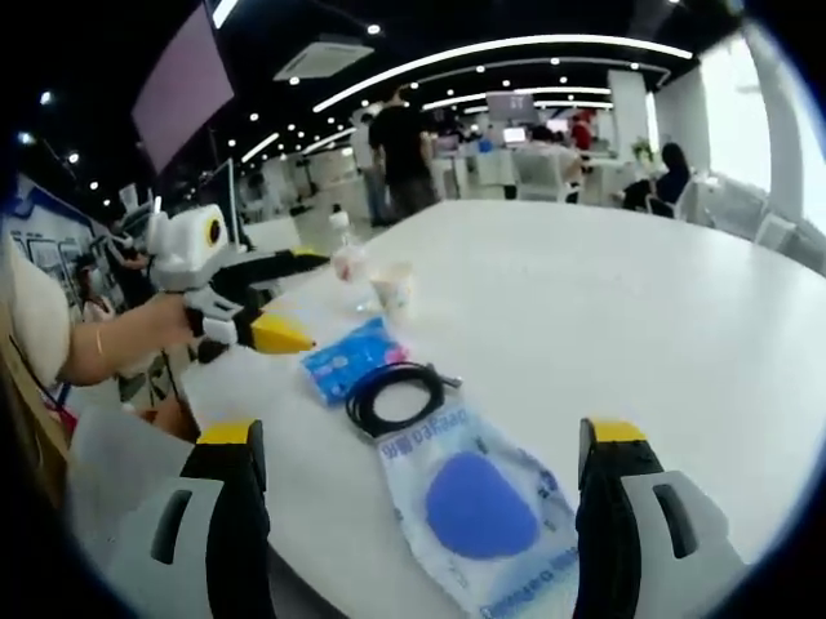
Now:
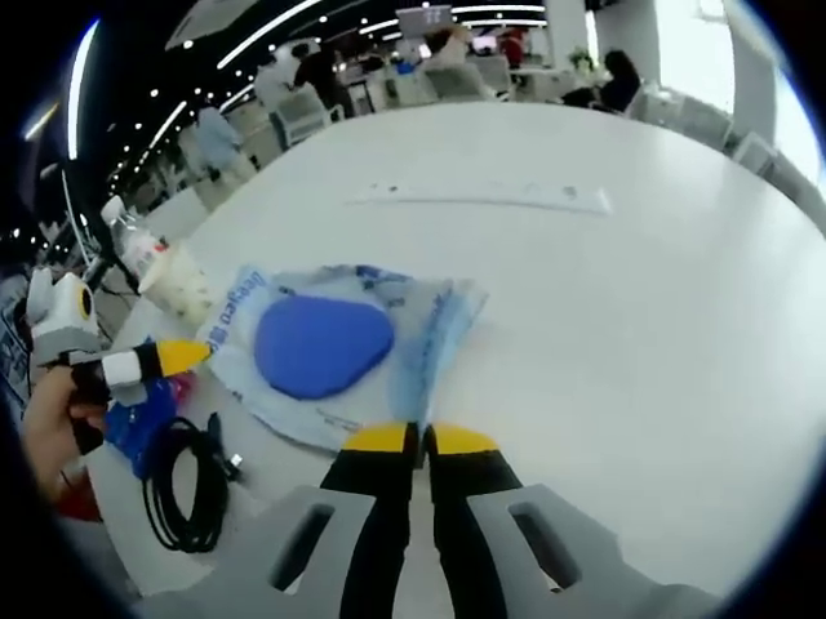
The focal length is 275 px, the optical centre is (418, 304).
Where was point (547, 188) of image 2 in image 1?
[606, 276]
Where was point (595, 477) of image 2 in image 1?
[625, 381]
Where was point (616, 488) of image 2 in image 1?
[634, 386]
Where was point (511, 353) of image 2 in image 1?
[589, 340]
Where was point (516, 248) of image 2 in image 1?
[590, 304]
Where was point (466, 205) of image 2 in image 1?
[565, 282]
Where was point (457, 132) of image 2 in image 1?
[552, 232]
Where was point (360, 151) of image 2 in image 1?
[487, 234]
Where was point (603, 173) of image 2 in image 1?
[639, 267]
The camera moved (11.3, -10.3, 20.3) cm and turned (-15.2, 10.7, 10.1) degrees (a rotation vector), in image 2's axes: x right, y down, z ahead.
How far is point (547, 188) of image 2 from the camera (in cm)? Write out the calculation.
In image 1: (606, 276)
Lens distortion: too large to triangulate
Depth ~ 24.5 cm
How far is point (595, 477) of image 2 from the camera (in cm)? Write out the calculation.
In image 1: (625, 381)
Lens distortion: too large to triangulate
Depth ~ 8.9 cm
